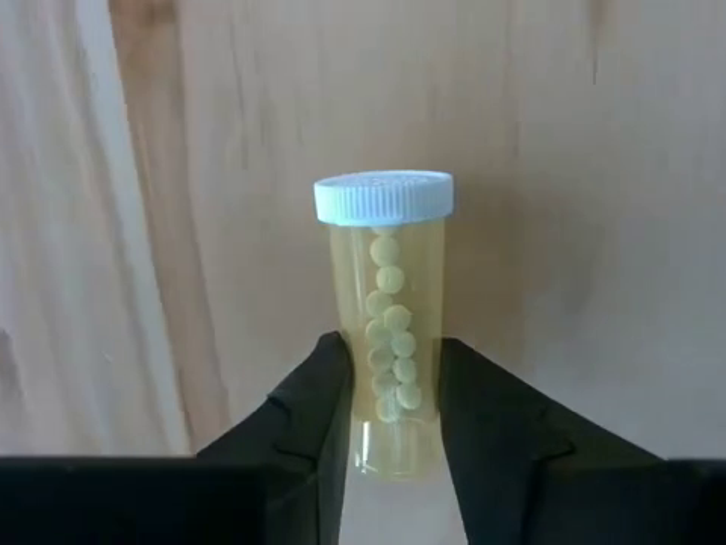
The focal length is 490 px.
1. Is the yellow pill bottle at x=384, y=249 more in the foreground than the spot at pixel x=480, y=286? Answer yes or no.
Yes
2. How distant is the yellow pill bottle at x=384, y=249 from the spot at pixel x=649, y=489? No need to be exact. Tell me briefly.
roughly 6 cm
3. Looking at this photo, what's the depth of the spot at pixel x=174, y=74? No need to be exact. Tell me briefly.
Looks like 11 cm.
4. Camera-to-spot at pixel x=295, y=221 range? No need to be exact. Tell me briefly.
Estimated at 12 cm.
